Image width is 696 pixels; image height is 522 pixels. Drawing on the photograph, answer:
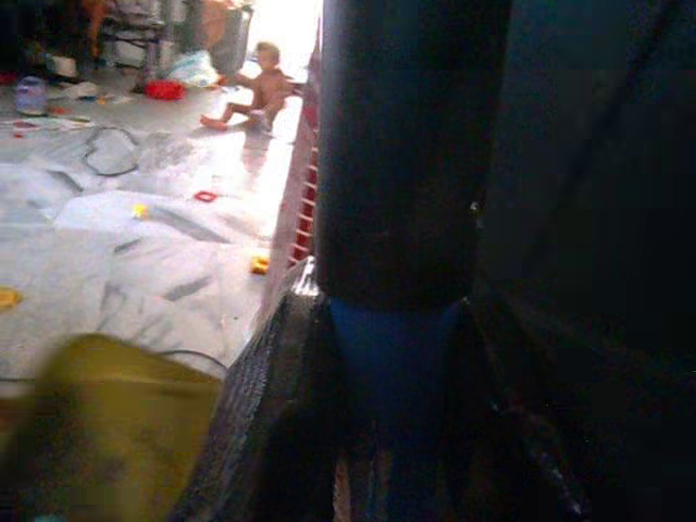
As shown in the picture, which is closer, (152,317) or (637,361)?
(637,361)

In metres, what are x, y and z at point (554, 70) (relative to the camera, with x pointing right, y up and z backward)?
(0.174, 0.158, -0.383)

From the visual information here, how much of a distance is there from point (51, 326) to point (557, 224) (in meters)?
1.098

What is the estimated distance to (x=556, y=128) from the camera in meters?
0.401

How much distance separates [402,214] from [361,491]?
0.160 ft

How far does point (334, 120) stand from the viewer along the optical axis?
6.0cm

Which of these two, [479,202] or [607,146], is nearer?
[479,202]

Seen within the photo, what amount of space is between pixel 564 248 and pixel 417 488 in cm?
41.6

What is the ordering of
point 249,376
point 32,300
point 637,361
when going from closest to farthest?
point 249,376
point 637,361
point 32,300

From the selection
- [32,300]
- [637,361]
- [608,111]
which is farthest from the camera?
[32,300]

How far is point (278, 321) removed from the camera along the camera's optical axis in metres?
0.064

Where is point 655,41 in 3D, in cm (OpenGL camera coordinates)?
(23.7, 16.5, -35.1)

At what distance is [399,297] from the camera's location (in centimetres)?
6.2

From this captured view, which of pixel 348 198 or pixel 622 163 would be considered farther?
pixel 622 163

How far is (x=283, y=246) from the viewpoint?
2.105 ft

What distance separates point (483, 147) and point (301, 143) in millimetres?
563

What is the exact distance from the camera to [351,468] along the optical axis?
0.075m

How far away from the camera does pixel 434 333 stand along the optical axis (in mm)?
65

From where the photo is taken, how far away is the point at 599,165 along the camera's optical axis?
40.1 cm

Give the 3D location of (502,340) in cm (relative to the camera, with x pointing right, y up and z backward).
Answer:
(2.2, -1.3, -6.5)

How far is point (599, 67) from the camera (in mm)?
371

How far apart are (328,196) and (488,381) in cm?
3.4
